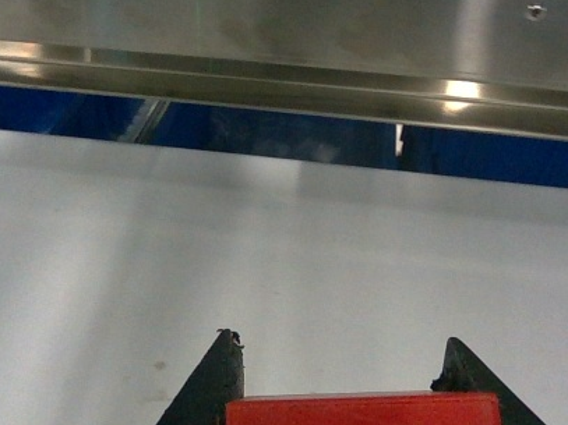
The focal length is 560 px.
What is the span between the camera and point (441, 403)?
6.9cm

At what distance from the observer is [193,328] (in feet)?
1.109

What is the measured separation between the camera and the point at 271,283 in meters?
0.358

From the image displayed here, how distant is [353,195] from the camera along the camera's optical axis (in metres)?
0.404

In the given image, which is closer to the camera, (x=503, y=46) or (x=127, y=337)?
(x=503, y=46)

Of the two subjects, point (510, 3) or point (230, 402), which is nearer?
point (230, 402)

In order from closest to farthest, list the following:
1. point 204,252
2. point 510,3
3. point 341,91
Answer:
point 510,3
point 341,91
point 204,252

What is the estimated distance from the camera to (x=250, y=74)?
0.324m

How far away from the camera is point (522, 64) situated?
291 mm

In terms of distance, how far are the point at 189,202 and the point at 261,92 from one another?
0.360 ft

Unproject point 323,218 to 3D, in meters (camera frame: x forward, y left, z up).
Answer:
(0.392, -0.027, -0.004)

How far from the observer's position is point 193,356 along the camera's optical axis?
0.326 metres

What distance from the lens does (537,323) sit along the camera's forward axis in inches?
13.37

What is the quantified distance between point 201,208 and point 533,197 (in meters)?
0.239

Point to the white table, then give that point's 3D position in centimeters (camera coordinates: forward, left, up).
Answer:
[42, 284], at (35.9, 15.5, -4.7)

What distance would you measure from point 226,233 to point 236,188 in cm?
4.1

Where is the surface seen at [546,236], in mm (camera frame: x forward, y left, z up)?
(381, -180, -16)

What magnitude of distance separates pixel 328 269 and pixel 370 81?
0.404 ft
